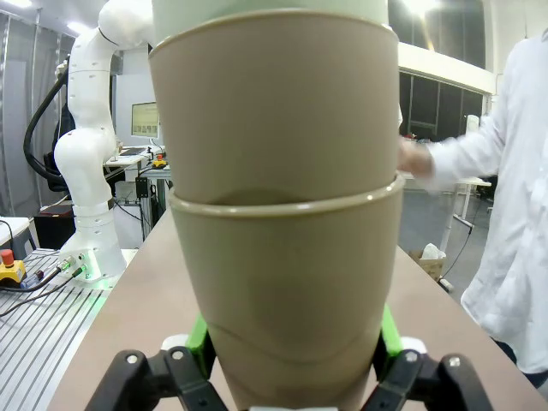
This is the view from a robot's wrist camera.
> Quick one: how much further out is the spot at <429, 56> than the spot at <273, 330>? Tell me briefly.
Close to 17.6 feet.
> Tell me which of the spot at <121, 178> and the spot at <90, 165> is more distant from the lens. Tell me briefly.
The spot at <121, 178>, by depth.
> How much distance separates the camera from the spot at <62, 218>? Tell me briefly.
Estimated at 6.4 feet.
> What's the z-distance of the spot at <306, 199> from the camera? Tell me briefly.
0.2 feet from the camera.
